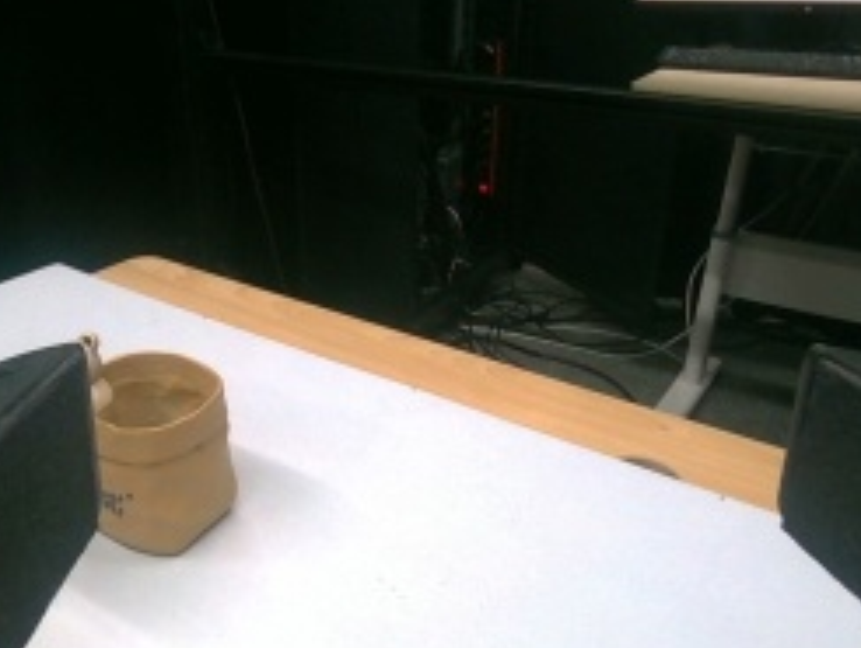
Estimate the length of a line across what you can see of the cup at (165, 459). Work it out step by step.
Actual size ≈ 10.4 cm
Edge pixels: (161, 350), (169, 553)
Apparent size = √((169 - 161)² + (553 - 350)²) = 203 px
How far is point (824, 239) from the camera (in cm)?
187.3
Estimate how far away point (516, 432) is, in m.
0.474
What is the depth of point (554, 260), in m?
2.157
